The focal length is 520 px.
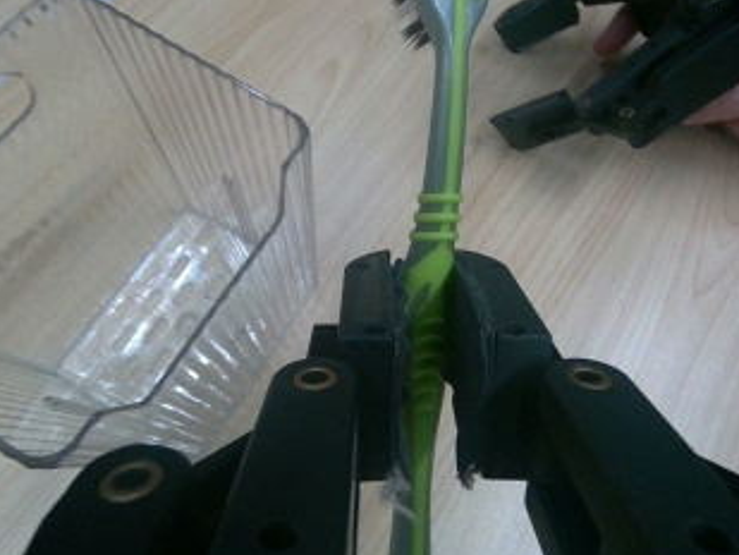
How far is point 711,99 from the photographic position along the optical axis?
214 millimetres

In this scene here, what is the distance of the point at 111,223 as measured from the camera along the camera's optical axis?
0.218 m

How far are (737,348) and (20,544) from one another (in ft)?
1.025

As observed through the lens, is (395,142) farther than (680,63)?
Yes

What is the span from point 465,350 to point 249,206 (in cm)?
15.2

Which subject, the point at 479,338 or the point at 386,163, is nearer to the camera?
the point at 479,338

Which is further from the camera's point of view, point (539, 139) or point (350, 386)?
point (539, 139)

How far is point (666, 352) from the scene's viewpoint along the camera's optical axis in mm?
231

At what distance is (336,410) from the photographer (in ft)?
0.218

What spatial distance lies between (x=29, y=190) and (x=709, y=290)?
0.286 m

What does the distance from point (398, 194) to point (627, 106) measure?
0.356 ft

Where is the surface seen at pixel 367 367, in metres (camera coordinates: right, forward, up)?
(0.000, 0.079, -0.014)

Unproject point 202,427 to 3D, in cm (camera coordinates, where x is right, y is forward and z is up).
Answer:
(-6.2, 19.1, -5.5)

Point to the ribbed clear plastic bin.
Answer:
(108, 221)

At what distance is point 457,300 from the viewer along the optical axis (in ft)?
0.314

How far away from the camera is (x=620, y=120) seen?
220 mm

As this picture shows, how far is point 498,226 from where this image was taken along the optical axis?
25.5 centimetres

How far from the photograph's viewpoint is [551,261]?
0.248 m
